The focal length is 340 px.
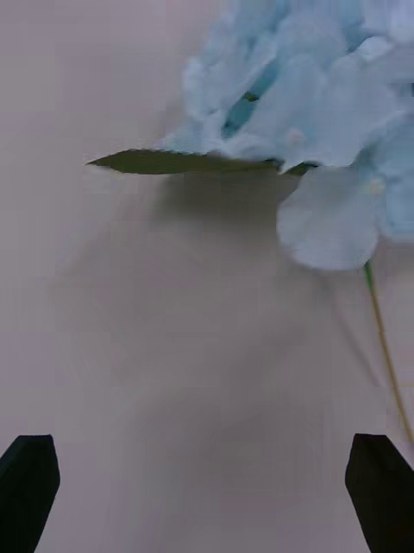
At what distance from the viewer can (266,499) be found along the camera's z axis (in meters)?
0.206

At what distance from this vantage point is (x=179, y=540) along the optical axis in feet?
0.637

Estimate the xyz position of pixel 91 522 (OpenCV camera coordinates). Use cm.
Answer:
(-6.2, 13.4, 18.3)

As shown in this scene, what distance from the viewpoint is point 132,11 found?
18.5cm

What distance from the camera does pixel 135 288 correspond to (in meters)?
0.187

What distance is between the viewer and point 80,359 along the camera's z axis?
18.1 centimetres

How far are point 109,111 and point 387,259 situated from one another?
195 millimetres

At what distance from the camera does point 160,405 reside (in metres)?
0.191

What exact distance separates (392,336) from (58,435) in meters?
0.214

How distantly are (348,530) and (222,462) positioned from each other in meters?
0.103

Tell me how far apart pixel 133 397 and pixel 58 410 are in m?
0.039

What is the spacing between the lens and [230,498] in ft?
0.659

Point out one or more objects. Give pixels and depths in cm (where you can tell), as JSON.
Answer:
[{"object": "blue petals", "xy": [320, 122]}, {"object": "tan stem", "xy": [386, 354], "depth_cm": 22.5}, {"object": "dark green leaf", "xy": [181, 162]}]

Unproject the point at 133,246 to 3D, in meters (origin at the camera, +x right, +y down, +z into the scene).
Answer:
(-0.039, -0.016, 0.186)

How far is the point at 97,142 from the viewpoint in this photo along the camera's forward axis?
181 mm
